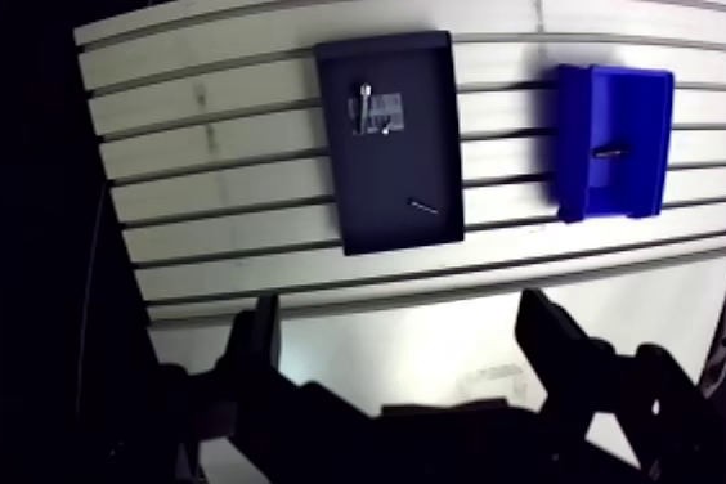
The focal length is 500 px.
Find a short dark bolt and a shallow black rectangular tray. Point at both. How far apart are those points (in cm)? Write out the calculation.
Short dark bolt: at (608, 152), depth ~ 46.0 cm
Shallow black rectangular tray: at (395, 162), depth ~ 48.1 cm
Difference in the image plane ~ 23.9 cm
Depth difference = 48.1 - 46.0 = 2.1 cm
Distance = sqrt(difference in the image plane**2 + depth difference**2) = sqrt(23.9**2 + 2.1**2) = 24.0 cm
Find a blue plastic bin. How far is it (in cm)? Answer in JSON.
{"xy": [641, 108], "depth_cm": 41.9}
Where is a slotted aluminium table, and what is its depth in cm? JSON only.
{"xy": [223, 167], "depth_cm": 49.6}
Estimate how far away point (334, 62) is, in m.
0.440
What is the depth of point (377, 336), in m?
0.561
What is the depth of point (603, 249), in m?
0.526
